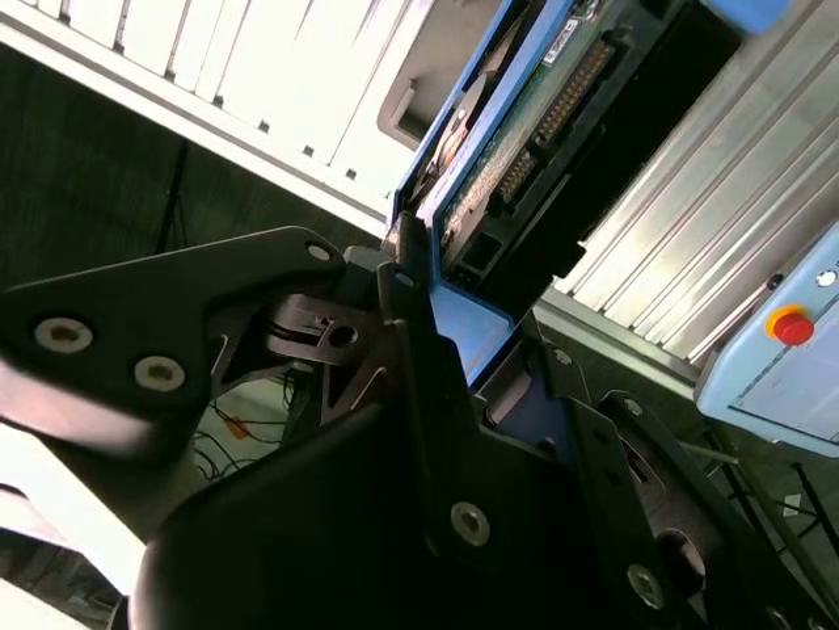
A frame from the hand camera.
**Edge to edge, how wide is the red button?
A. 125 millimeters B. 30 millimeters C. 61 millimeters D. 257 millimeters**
B

